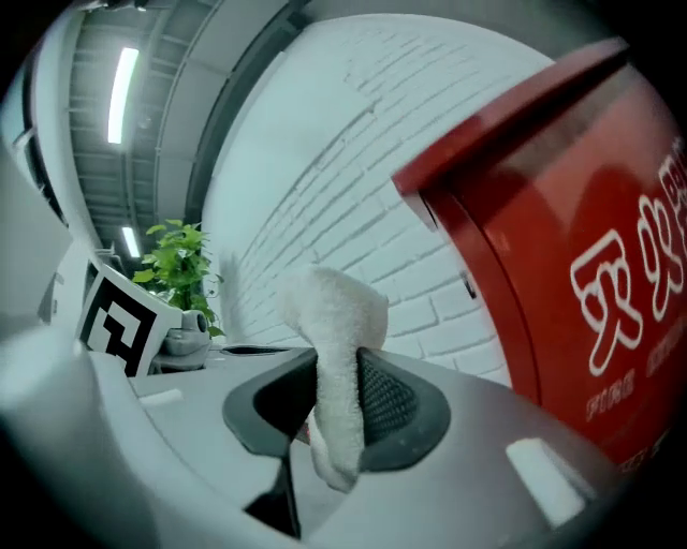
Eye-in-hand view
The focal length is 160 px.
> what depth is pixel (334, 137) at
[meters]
0.432 m
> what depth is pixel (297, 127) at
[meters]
0.551 m
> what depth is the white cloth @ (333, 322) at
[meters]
0.097 m
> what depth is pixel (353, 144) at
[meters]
0.394 m
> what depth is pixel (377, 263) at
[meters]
0.363 m
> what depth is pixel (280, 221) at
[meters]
0.605 m
